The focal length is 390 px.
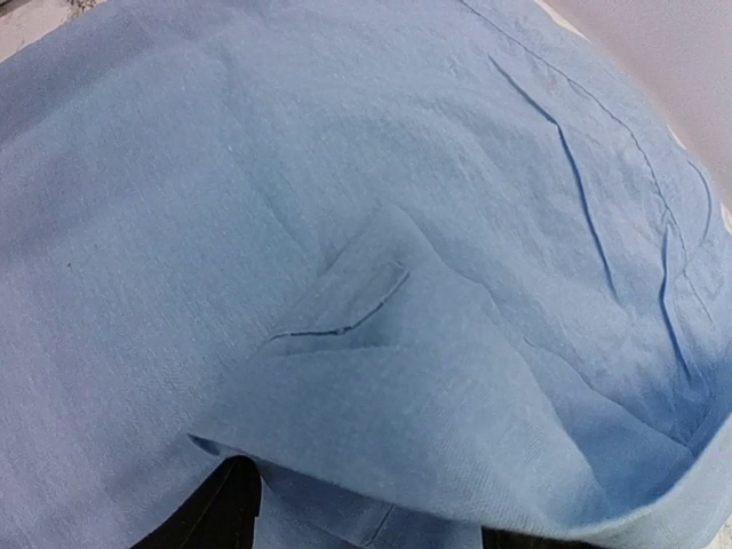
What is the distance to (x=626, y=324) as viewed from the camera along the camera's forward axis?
175 millimetres

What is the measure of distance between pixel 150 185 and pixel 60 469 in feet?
0.390

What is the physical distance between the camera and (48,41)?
0.559 feet

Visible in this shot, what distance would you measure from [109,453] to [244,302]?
76 millimetres

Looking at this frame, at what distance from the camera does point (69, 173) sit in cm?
14.2

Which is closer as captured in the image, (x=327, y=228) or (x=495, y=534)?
(x=495, y=534)

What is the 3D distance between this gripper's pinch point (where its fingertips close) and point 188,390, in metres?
0.068

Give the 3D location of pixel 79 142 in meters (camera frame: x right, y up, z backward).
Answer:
(-0.132, 0.062, -0.149)

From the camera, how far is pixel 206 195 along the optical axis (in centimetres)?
15.1

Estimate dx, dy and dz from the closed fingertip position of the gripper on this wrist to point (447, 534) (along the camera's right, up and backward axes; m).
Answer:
(0.031, -0.041, -0.022)

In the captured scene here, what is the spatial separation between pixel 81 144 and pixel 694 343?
1.132 feet

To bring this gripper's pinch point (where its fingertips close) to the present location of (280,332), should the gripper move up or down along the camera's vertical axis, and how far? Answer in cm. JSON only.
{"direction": "up", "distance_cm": 3.0}

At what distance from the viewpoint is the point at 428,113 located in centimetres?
18.1

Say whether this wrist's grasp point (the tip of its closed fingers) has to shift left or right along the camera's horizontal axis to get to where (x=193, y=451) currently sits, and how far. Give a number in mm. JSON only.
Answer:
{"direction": "left", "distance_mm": 57}

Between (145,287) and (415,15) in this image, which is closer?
(145,287)

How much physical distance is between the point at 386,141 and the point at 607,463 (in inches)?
7.01

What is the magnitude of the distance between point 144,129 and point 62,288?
81mm

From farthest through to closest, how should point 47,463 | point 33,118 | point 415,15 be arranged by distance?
point 415,15 → point 33,118 → point 47,463

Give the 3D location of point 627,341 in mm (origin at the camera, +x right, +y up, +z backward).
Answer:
(144, -37, -174)

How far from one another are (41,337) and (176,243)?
6.8cm

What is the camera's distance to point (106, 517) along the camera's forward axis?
0.100 metres

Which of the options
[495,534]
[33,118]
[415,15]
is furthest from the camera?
[415,15]

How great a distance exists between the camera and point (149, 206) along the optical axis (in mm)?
145

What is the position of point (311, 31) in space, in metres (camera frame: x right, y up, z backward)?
(-0.025, 0.136, -0.194)

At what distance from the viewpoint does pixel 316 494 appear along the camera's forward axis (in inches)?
4.65

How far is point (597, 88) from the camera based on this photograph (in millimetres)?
193
